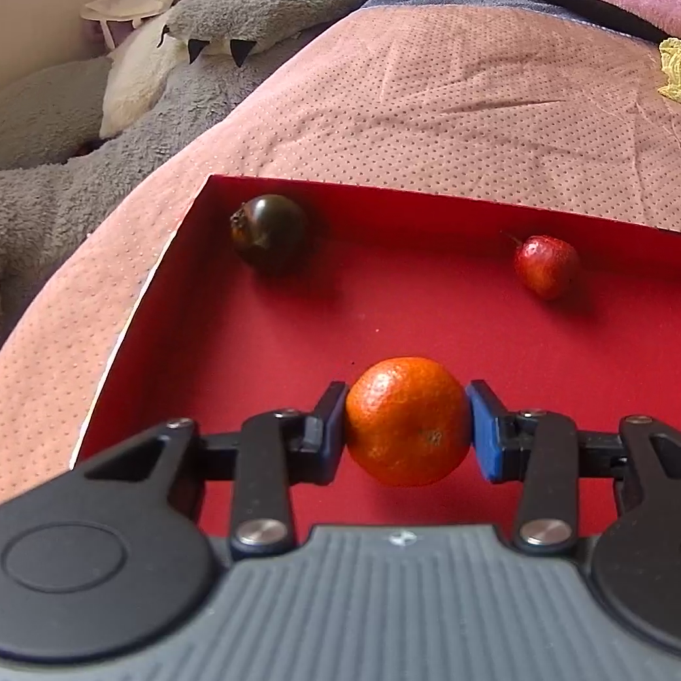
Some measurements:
- From the camera's view, can you rule out the small red fruit at (544, 263) being to the left of the mandarin at (406, 407)?
- yes
- Imagine showing someone this image flipped left-to-right; which object would they see farther right, the mandarin at (406, 407) or the small red fruit at (544, 263)?
- the mandarin
